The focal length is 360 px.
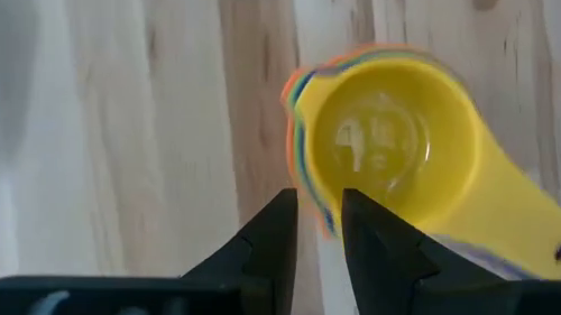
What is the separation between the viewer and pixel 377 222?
82mm

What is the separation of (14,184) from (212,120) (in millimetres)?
125

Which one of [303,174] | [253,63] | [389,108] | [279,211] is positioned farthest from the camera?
[253,63]

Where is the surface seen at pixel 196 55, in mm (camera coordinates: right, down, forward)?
(-48, -59, 210)

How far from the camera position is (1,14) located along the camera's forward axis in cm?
21.3

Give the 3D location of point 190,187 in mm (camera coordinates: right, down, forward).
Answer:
(-53, 18, 216)

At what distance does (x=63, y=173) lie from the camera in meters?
0.218

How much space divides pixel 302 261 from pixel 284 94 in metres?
0.098

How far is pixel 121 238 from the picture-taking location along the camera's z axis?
220mm

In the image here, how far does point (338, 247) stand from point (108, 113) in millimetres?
156

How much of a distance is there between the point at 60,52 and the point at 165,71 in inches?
2.50

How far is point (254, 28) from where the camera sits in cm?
20.7

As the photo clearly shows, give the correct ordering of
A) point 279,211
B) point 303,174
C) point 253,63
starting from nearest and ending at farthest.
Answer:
point 279,211 < point 303,174 < point 253,63

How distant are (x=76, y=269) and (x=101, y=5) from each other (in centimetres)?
15.8

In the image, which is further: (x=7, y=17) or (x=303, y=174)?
(x=7, y=17)

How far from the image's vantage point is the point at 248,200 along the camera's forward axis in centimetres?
21.5

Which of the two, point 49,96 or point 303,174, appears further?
point 49,96

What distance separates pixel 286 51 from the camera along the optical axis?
0.681 feet

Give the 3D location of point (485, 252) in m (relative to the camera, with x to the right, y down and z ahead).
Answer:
(0.085, 0.040, 0.149)

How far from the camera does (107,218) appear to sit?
219 millimetres

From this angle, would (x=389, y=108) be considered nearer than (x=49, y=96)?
Yes

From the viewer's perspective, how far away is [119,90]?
213 millimetres

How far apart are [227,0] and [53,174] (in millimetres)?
145
